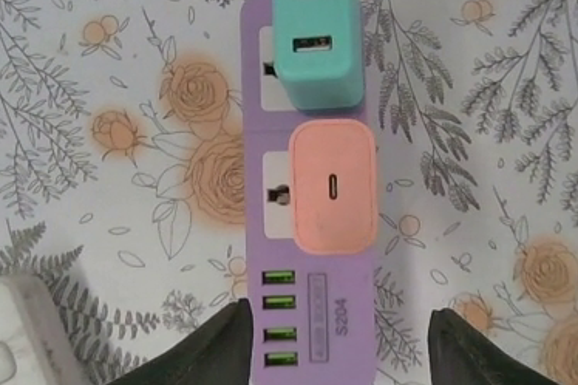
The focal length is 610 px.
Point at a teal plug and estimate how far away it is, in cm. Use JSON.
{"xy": [317, 31], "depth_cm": 19.1}
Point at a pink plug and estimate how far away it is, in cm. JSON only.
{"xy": [334, 190], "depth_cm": 19.2}
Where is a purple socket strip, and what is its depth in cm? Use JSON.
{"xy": [313, 335], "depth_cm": 23.3}
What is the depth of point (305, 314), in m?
0.233
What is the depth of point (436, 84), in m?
0.268
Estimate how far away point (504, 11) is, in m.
0.270
